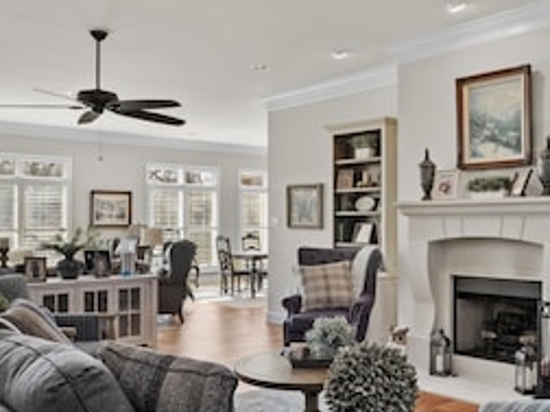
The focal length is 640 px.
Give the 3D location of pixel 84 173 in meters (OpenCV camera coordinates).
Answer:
(-3.19, -0.54, 11.50)

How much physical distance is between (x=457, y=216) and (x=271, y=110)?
3785mm

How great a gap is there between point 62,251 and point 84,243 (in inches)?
16.2

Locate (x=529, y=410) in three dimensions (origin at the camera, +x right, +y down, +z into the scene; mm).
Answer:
(565, 454, 1357)

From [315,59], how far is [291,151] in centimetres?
178

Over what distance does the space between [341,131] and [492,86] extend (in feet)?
7.57

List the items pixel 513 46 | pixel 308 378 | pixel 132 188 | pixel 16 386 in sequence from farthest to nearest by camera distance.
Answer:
pixel 132 188, pixel 513 46, pixel 308 378, pixel 16 386

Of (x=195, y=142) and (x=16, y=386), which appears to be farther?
(x=195, y=142)

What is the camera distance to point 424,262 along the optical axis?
520 cm

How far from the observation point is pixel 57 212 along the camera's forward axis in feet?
37.1

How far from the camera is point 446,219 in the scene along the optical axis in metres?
5.00

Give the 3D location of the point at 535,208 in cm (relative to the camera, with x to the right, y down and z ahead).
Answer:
(183, 2, 433)

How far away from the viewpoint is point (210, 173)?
511 inches

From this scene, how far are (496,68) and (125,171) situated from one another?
8.33 metres

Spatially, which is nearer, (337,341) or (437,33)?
(337,341)

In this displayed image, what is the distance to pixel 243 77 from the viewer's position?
703 cm

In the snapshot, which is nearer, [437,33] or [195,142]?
[437,33]

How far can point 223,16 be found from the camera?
499 centimetres

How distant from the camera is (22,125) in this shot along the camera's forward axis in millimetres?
10580

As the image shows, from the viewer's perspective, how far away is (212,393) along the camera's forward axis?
6.70 ft

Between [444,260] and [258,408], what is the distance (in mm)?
1980

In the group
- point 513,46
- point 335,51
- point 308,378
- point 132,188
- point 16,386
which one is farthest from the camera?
point 132,188

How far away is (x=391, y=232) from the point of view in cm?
654
